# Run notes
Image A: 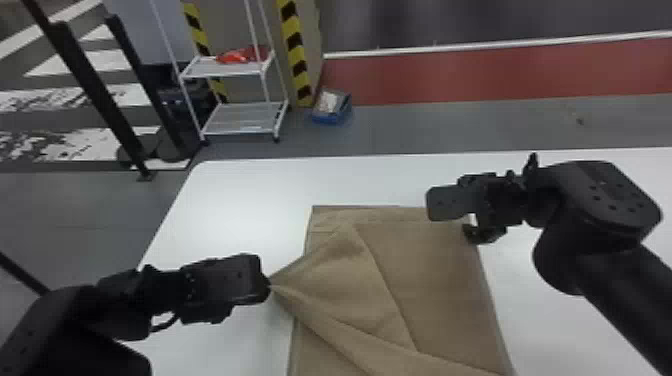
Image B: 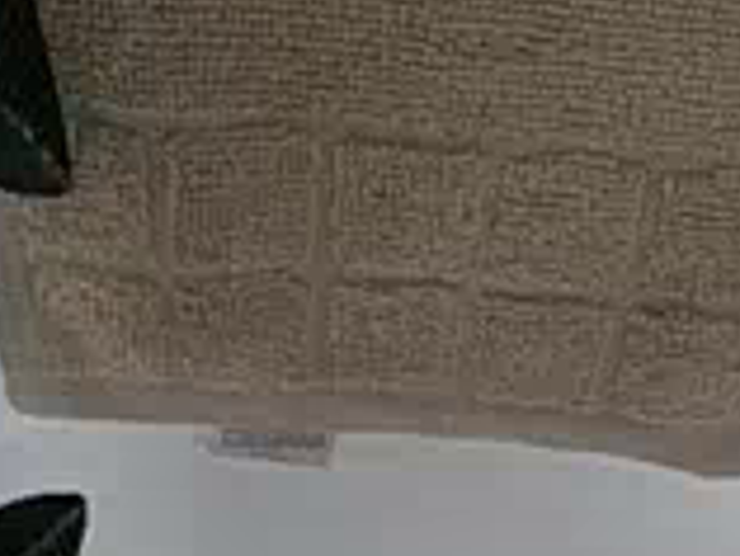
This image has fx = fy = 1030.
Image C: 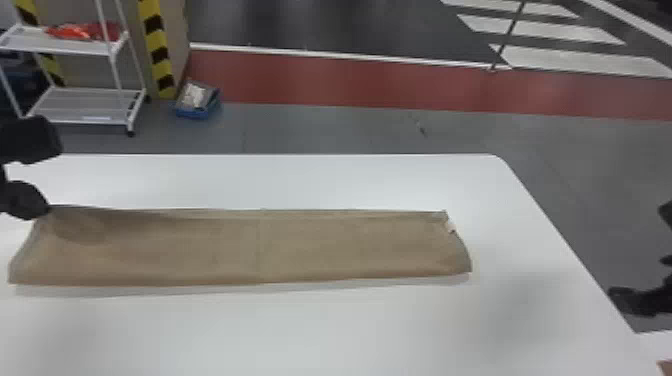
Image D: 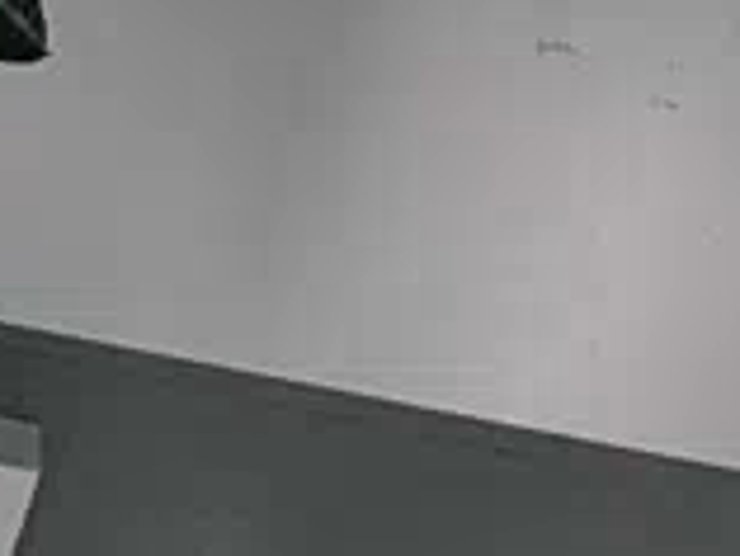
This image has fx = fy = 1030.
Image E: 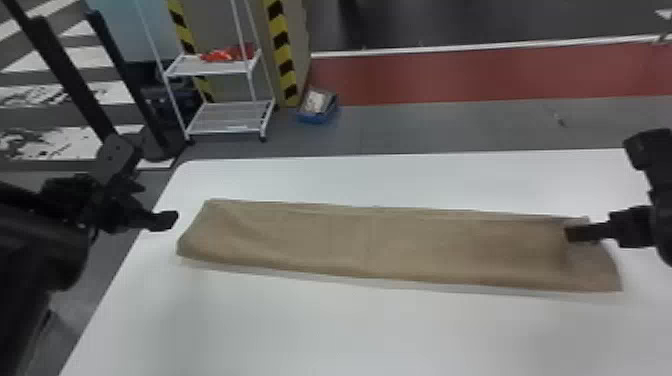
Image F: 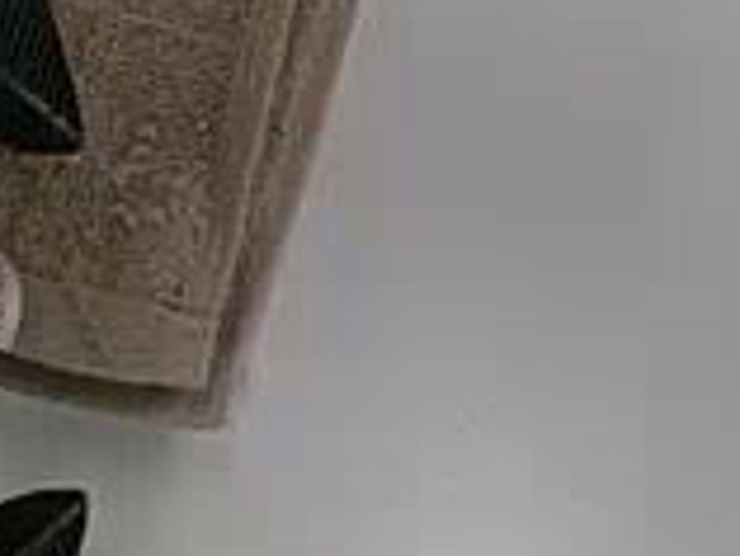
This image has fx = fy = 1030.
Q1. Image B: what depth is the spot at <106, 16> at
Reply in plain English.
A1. Seen from the camera, the spot at <106, 16> lies at a depth of 181 mm.

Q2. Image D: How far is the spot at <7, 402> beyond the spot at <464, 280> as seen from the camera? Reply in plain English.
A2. Seen from the camera, the spot at <7, 402> lies further off than the spot at <464, 280> by about 853 mm.

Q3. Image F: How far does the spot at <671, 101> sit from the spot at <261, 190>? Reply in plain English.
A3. The actual distance between the spot at <261, 190> and the spot at <671, 101> is close to 125 mm.

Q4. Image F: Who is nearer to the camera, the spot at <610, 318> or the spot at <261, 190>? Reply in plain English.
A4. Of the spot at <261, 190> and the spot at <610, 318>, the one nearer the lens is the spot at <261, 190>.

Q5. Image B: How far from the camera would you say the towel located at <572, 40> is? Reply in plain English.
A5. The z-distance from the camera to the towel located at <572, 40> is 178 mm.

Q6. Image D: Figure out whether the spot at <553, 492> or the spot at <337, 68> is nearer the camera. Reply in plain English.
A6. Of the spot at <553, 492> and the spot at <337, 68>, the one nearer the lens is the spot at <337, 68>.

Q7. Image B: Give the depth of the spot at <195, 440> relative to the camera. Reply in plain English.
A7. The scene depth at the spot at <195, 440> is 228 mm.

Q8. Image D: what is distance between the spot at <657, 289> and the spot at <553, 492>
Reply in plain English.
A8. As the crow flies, the spot at <657, 289> to the spot at <553, 492> is 1222 mm.

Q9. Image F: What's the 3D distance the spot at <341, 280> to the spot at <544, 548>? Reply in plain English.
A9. The segment joining the spot at <341, 280> and the spot at <544, 548> has a length of 90 mm.

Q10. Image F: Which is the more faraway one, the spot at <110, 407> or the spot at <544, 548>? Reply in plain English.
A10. Between the spot at <110, 407> and the spot at <544, 548>, the greater distance from the camera belongs to the spot at <544, 548>.

